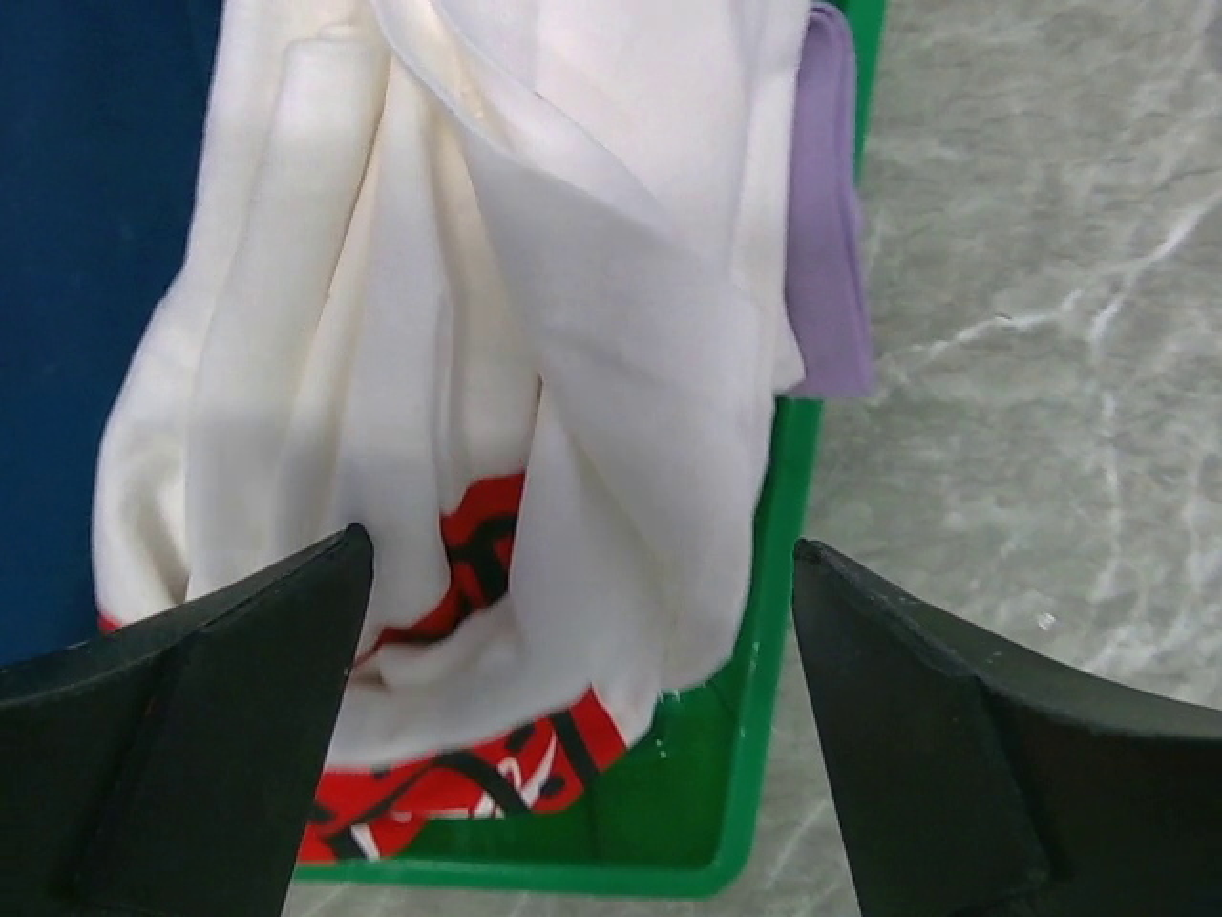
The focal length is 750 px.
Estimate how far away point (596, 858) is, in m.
0.238
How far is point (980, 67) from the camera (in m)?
0.262
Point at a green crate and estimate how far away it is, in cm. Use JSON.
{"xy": [663, 826], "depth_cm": 25.4}
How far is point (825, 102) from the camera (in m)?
0.189
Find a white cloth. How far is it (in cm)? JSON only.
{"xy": [485, 249], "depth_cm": 14.9}
